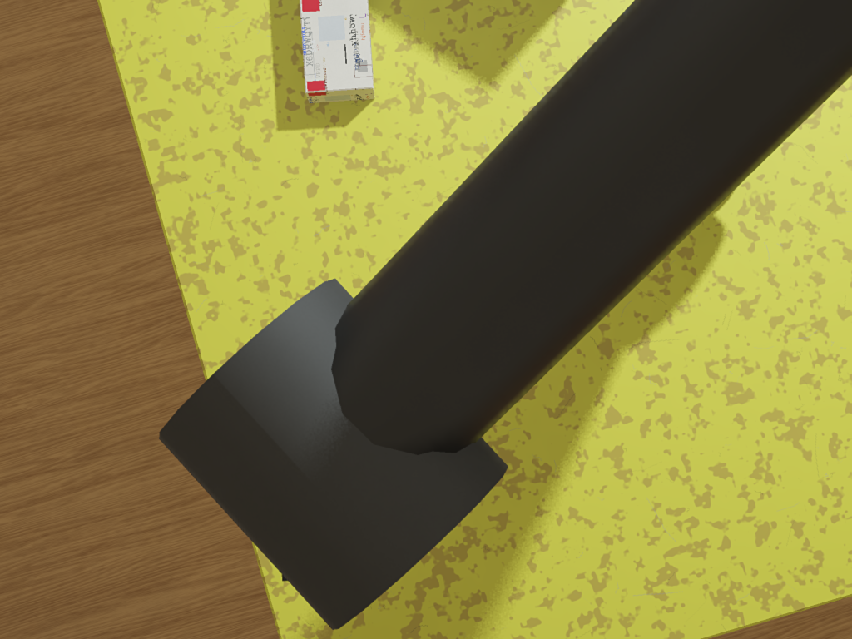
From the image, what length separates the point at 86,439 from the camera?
2.04 m

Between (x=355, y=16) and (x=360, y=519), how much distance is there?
65.9 cm

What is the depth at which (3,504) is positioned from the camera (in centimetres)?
203.0

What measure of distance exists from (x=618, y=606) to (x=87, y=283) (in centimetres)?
111.1

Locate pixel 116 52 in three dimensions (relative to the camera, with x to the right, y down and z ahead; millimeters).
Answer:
(-226, -195, 1150)

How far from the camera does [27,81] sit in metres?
2.06

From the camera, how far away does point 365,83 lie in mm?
1108

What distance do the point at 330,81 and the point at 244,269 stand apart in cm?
15.0

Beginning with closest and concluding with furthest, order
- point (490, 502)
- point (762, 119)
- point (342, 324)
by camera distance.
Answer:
point (762, 119) → point (342, 324) → point (490, 502)

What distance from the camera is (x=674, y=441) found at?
1.14 metres

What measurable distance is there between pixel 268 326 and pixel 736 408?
2.231 ft

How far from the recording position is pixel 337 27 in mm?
1110

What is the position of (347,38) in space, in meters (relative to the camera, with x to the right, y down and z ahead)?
(-0.055, -0.198, 1.109)

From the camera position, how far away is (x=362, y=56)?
1.11 m

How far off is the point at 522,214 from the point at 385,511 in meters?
0.11

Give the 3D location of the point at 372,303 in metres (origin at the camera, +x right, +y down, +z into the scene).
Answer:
(-0.018, -0.005, 0.520)

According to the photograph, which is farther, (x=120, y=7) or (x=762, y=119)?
(x=120, y=7)

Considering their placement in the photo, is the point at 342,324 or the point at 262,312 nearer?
the point at 342,324

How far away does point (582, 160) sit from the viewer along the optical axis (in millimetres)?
480

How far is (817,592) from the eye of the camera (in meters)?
1.13

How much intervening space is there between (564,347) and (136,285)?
1589 millimetres

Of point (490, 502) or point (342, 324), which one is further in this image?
point (490, 502)

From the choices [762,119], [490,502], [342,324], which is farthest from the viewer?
[490,502]
